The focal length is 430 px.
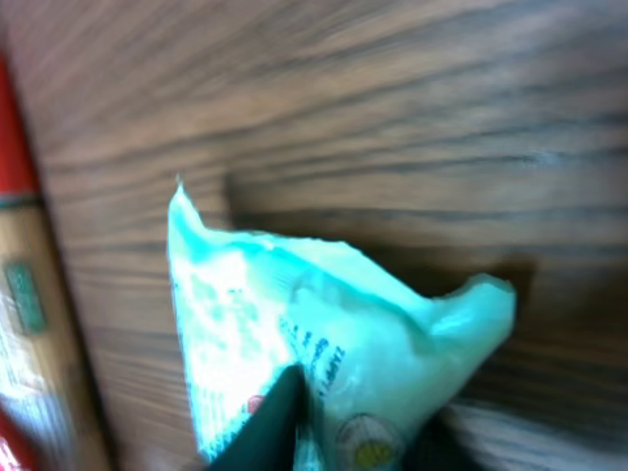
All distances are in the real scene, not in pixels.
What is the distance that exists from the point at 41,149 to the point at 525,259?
7.07 inches

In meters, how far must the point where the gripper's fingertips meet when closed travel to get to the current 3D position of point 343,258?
0.029

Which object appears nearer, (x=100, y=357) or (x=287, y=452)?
(x=287, y=452)

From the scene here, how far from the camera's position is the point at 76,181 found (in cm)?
16.6

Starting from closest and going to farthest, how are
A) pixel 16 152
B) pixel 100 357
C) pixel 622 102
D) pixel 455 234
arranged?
pixel 622 102 < pixel 455 234 < pixel 16 152 < pixel 100 357

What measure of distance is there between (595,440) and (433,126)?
2.75 inches

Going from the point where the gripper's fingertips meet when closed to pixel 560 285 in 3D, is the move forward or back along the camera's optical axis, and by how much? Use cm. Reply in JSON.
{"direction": "back", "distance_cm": 1.9}

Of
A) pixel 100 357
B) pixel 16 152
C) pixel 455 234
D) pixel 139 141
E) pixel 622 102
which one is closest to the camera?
pixel 622 102

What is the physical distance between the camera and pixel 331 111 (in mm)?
94

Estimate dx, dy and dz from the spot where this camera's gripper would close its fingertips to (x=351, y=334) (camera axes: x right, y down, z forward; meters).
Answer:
(-0.001, -0.015, -0.013)

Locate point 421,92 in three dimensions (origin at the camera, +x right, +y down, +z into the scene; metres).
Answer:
(0.021, -0.028, 0.081)

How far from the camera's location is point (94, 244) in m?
0.170

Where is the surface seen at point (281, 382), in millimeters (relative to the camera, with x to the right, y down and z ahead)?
(-6, 29, 83)

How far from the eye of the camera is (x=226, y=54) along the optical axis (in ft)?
0.353

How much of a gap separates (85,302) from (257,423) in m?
0.148

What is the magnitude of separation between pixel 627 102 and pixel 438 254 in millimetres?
43

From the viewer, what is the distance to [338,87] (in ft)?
0.302

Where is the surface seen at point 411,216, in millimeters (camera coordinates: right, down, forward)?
(21, -4, 90)

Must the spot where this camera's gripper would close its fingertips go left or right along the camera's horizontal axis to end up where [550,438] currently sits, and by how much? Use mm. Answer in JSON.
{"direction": "right", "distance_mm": 41}

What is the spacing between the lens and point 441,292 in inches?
3.54

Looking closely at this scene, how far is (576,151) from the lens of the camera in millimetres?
68

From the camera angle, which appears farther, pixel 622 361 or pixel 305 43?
pixel 305 43

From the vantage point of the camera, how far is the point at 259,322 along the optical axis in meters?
0.101

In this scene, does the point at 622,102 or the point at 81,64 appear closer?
the point at 622,102

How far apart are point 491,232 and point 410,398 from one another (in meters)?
0.035

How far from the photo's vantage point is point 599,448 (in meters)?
0.079

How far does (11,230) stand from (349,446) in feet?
0.535
